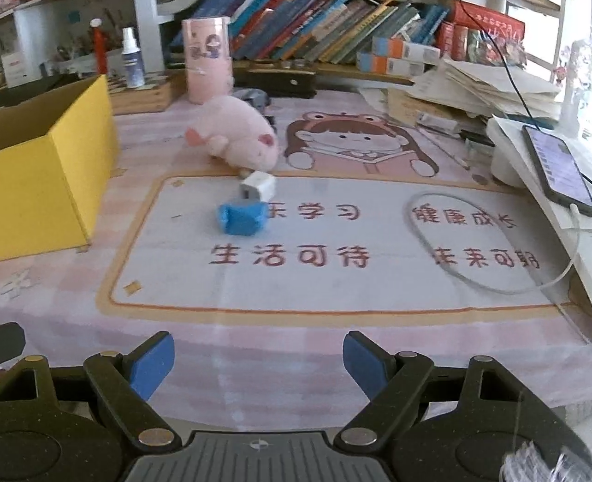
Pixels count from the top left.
- the point at <387, 111> depth estimate: 568 mm
- distance camera to the point at <144, 413>: 59 mm
- d(the point at <495, 57>, the point at <387, 111>): 355 mm
- farthest of the point at <329, 75> and the point at <253, 220>: the point at <329, 75>
- deeper object, the point at <495, 57> vs the point at <56, 340>: the point at <495, 57>
- distance between the point at <56, 340> and the point at <182, 9>: 677 mm
- sensor-to-point at <182, 9> distance: 581 mm
